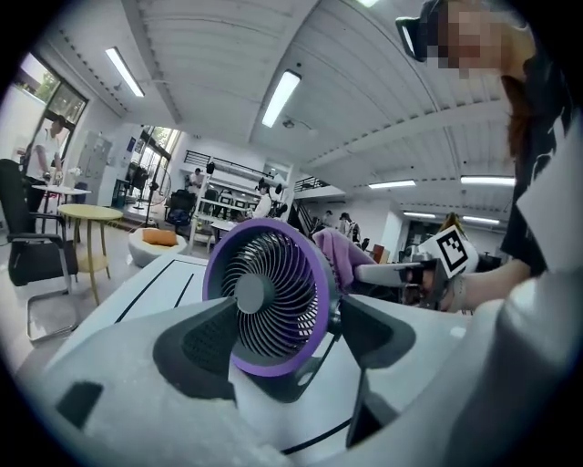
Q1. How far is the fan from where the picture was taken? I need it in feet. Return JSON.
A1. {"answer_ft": 0.4}

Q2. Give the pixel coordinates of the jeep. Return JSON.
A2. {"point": null}

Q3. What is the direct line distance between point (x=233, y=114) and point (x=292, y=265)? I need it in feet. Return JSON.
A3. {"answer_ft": 11.2}

